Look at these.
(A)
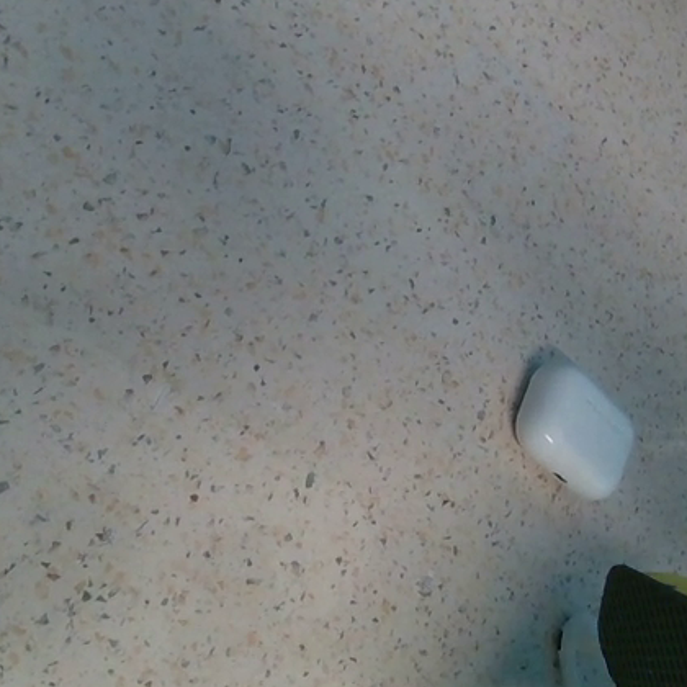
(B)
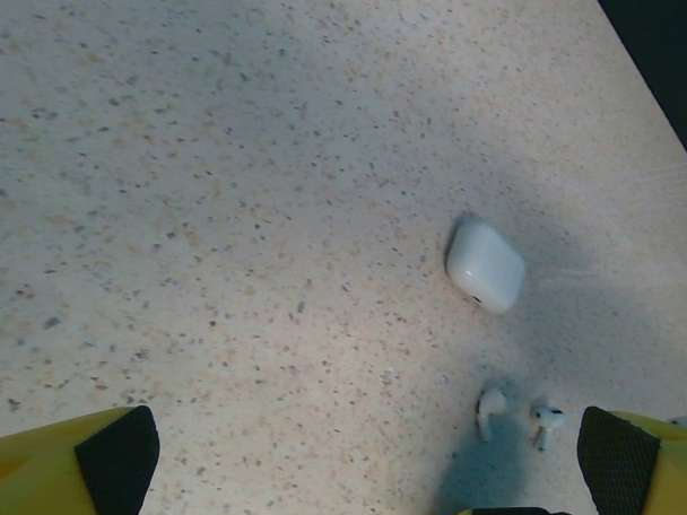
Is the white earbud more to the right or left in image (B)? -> right
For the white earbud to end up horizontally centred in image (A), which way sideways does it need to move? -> left
